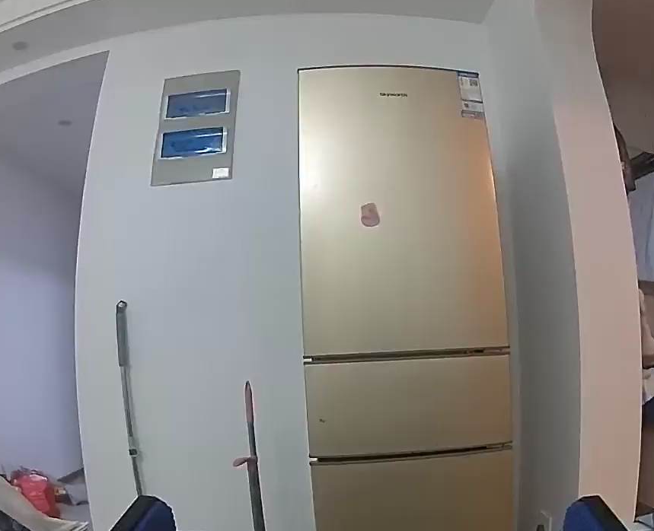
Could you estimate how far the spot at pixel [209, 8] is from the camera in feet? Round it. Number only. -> 6
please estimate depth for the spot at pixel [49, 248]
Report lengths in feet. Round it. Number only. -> 11
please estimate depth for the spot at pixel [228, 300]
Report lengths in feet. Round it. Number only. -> 5
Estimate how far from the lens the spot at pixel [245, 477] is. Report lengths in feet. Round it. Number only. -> 5
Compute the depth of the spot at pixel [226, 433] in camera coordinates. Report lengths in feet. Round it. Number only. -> 5
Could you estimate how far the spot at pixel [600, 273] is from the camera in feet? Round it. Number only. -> 4
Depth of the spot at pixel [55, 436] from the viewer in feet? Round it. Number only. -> 10
